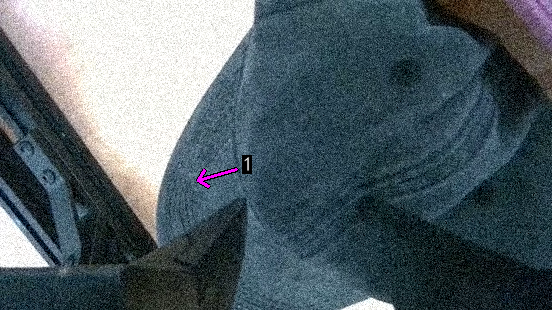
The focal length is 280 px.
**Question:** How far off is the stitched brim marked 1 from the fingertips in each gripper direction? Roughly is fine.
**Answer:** left 45 millimetres, up 4 millimetres, forward 15 millimetres

